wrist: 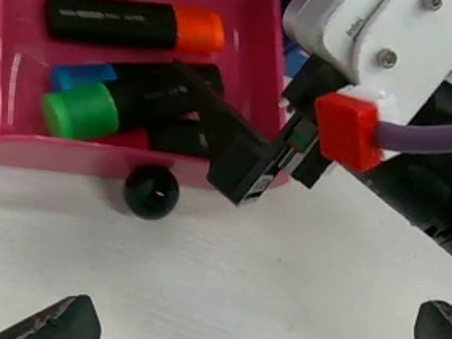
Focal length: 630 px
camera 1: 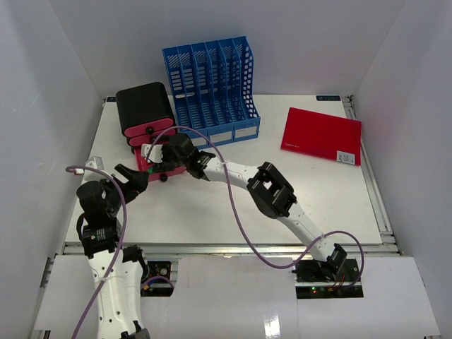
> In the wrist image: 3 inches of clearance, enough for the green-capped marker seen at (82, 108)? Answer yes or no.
yes
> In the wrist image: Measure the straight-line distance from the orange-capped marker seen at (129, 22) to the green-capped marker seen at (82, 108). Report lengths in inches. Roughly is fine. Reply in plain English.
Straight line: 3 inches.
